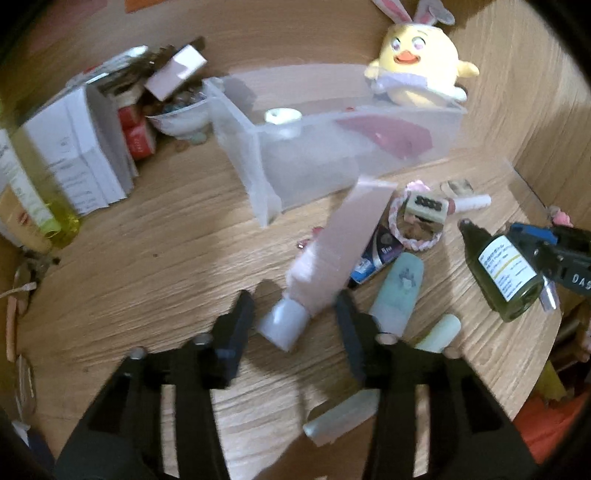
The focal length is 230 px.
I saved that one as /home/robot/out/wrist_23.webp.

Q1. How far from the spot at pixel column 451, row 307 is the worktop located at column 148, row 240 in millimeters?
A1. 236 mm

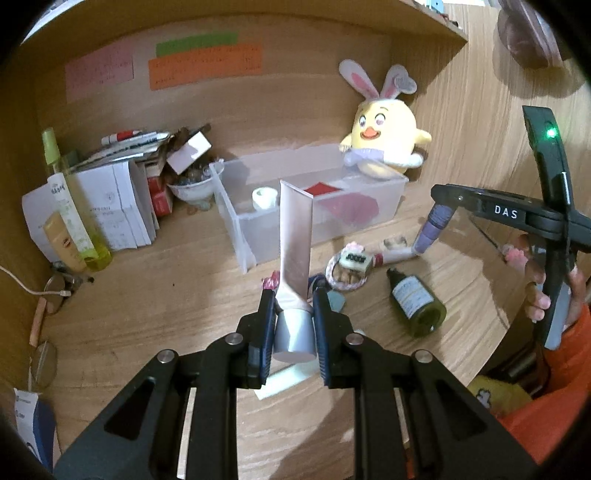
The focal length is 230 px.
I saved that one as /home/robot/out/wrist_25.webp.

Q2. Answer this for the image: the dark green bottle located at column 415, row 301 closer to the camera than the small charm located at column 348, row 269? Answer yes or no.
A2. Yes

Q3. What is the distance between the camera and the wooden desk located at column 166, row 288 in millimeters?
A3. 235 mm

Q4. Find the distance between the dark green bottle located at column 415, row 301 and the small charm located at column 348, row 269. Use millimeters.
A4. 87 mm

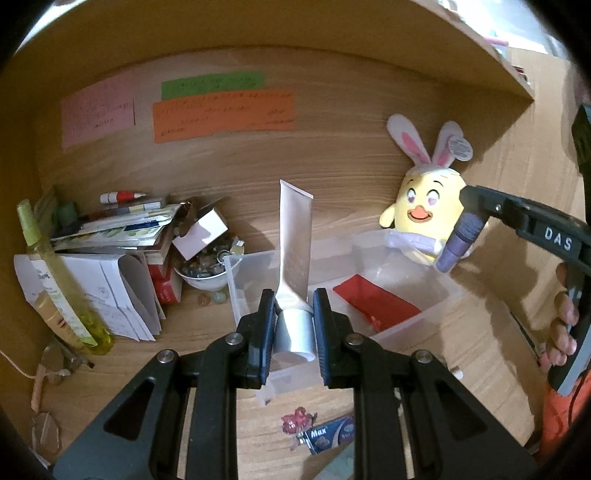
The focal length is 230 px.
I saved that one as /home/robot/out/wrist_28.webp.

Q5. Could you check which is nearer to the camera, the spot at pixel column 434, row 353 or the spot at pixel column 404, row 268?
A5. The spot at pixel column 434, row 353

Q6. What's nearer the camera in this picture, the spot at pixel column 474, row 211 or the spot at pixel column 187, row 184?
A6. The spot at pixel column 474, row 211

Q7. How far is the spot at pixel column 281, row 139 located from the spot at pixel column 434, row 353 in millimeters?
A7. 369 mm

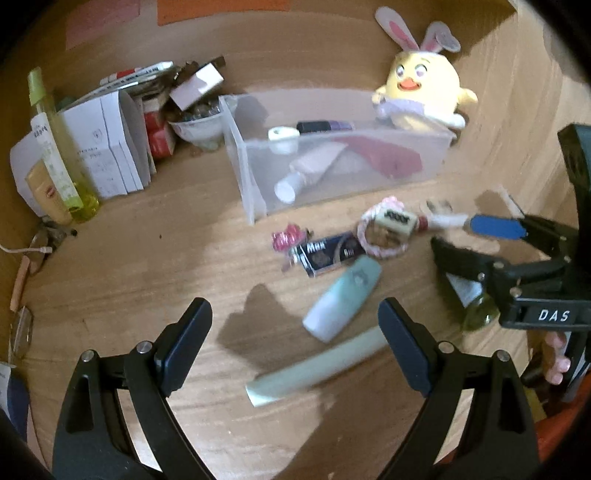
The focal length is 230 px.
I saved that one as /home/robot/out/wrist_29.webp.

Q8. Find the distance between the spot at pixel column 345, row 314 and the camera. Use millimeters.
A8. 136 mm

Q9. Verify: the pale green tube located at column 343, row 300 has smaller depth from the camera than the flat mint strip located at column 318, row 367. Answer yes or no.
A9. No

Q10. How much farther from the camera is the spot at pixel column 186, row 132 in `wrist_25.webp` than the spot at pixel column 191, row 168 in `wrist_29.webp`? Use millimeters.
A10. 48 mm

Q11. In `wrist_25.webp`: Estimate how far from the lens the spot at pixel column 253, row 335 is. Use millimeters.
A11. 80 mm

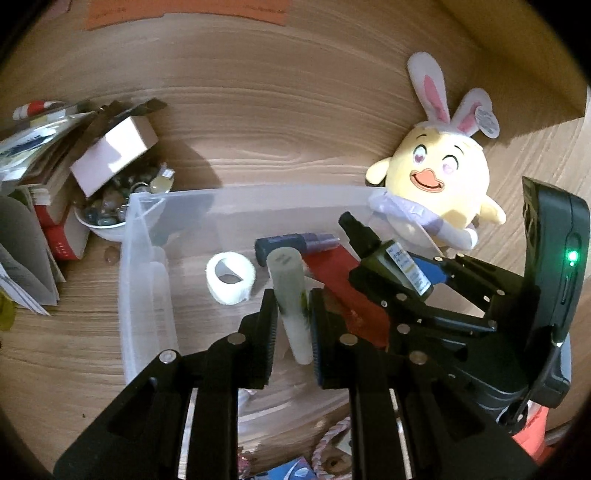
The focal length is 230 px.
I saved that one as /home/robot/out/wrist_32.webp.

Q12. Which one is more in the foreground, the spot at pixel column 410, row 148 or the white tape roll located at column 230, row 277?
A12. The white tape roll located at column 230, row 277

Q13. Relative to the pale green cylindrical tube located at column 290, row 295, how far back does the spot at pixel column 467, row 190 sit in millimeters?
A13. 112 mm

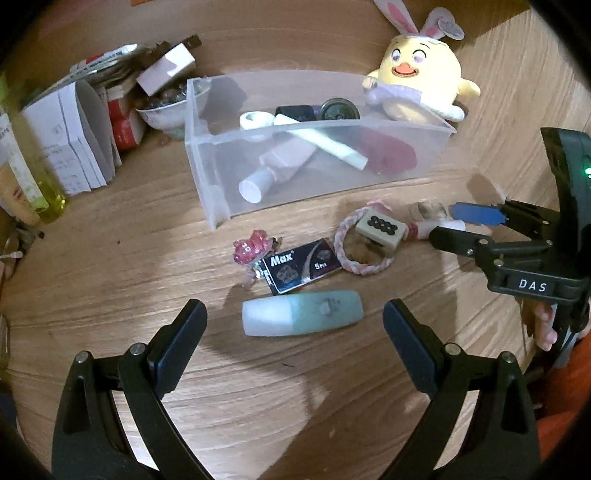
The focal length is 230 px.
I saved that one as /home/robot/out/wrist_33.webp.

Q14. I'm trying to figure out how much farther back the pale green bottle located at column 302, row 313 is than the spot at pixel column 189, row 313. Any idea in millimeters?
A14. 31 mm

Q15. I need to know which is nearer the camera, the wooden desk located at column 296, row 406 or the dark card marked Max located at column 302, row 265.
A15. The wooden desk

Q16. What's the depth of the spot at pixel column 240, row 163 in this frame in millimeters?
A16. 133 mm

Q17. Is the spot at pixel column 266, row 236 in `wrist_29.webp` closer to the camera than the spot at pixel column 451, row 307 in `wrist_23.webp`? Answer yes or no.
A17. No

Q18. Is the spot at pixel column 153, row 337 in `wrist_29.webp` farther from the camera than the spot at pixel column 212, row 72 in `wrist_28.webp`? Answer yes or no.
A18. No

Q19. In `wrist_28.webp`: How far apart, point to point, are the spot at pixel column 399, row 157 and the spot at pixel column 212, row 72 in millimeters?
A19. 356 mm

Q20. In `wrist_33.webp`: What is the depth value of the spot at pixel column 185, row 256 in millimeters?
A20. 152 mm

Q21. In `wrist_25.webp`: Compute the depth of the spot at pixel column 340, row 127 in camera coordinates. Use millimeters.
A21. 480 mm

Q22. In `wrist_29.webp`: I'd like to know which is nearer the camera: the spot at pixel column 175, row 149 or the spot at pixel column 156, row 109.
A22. The spot at pixel column 156, row 109

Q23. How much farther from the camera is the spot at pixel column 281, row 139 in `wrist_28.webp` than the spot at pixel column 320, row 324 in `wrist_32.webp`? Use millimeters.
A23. 230 mm

